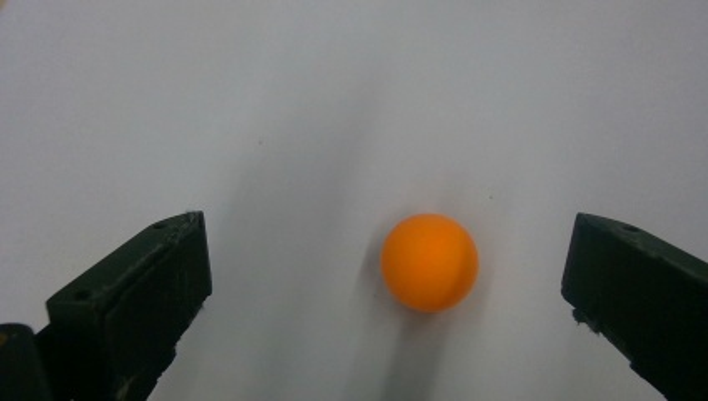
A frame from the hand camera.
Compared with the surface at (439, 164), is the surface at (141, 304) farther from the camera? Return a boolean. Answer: false
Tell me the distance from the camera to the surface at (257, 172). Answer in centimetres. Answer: 20.3 centimetres
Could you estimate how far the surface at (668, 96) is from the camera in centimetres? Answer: 17.8 centimetres
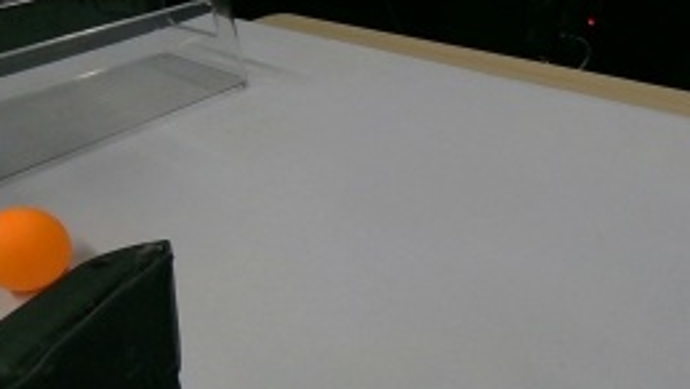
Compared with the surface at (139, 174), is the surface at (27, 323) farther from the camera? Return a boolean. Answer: false
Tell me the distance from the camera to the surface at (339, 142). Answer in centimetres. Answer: 39.6 centimetres
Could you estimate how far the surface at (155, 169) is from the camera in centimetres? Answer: 39.3 centimetres
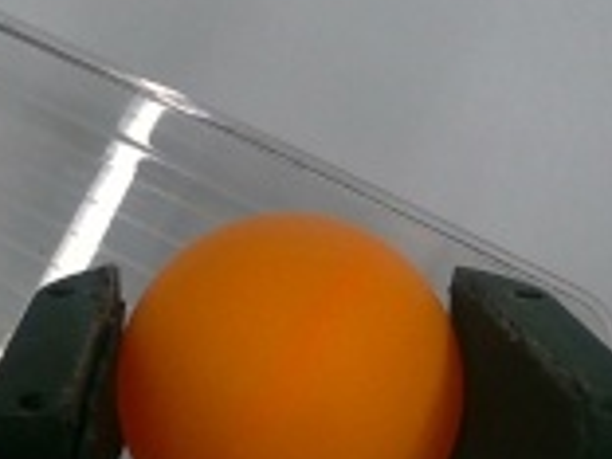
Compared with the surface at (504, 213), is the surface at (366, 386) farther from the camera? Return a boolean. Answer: false
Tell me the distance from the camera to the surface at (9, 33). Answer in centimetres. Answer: 24.4 centimetres
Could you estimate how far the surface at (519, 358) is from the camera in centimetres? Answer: 7.9 centimetres
